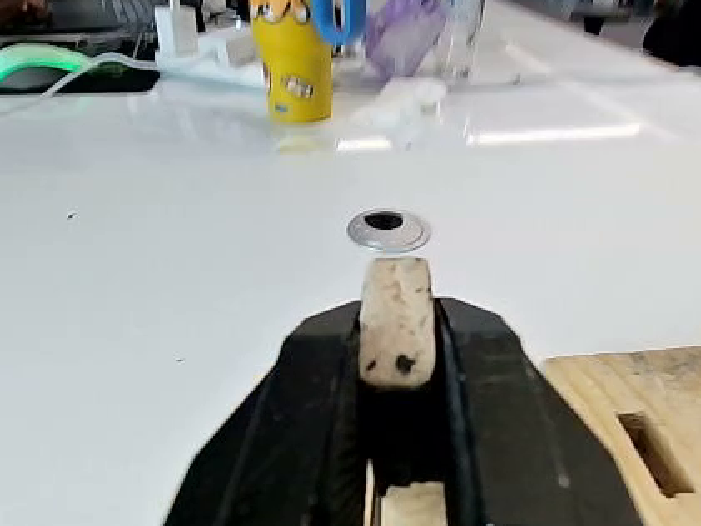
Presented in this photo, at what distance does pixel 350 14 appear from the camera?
0.429 m

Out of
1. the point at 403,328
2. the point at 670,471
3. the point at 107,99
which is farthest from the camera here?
the point at 107,99

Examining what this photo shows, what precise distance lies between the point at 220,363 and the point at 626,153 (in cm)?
37.0

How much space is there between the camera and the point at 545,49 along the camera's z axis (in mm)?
669

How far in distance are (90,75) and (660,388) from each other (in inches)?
23.91

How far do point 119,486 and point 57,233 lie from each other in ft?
0.629

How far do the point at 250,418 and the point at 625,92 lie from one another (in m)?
0.601

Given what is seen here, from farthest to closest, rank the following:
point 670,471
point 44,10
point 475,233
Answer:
1. point 44,10
2. point 475,233
3. point 670,471

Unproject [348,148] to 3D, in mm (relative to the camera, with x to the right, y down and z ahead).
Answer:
(-1, -96, 429)

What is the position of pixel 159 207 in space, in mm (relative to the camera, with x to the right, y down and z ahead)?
(-126, -37, 351)

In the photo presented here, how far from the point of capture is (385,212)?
13.41 inches

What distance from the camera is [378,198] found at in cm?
35.6

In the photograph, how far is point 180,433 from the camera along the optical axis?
20.7 centimetres

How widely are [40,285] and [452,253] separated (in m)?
0.227

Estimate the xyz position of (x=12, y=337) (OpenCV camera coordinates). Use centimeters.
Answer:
(-16.0, 3.6, 25.5)

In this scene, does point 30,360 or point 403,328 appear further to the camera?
point 30,360

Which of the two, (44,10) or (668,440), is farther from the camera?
(44,10)

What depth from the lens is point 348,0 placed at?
1.393ft

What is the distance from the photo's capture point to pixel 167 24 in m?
0.572

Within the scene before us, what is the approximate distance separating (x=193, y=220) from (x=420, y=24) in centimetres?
38.1

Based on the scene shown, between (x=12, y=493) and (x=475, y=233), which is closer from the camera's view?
(x=12, y=493)

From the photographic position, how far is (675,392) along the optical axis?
0.186 m

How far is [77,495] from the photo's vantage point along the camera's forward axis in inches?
7.41
